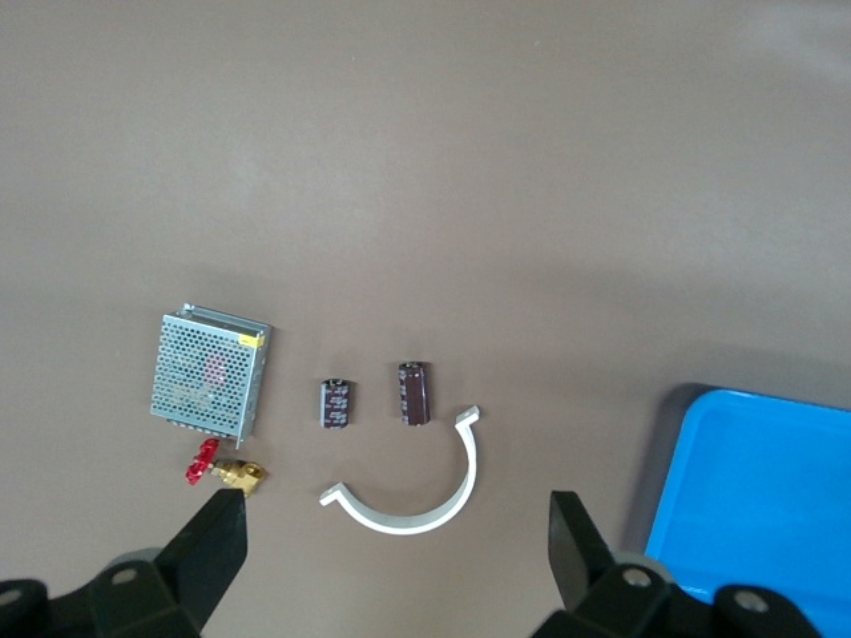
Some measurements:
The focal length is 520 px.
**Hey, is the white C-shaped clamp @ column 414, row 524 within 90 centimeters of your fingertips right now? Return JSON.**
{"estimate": true}

